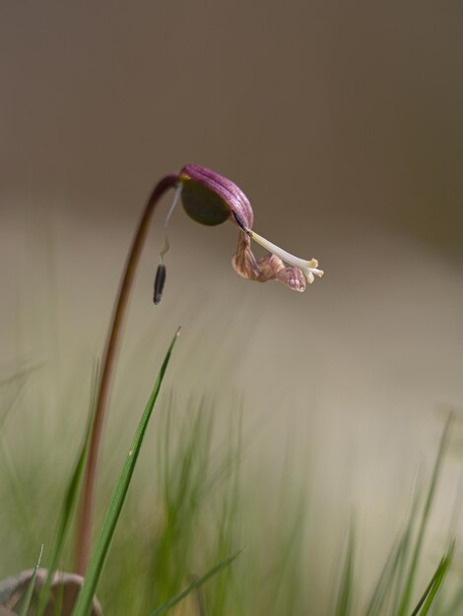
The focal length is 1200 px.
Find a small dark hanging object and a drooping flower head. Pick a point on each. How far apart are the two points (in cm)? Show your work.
Small dark hanging object: pixel (160, 282), depth ~ 18.7 cm
Drooping flower head: pixel (236, 210), depth ~ 18.8 cm
Gap across the image ~ 1.7 cm
Depth gap = 18.8 - 18.7 = 0.1 cm
Straight-line distance = sqrt(gap across the image**2 + depth gap**2) = sqrt(1.7**2 + 0.1**2) = 1.7 cm
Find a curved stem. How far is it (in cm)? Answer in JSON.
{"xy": [107, 372], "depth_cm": 18.8}
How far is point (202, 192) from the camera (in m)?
0.190
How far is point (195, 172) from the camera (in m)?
0.191
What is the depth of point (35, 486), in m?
0.231
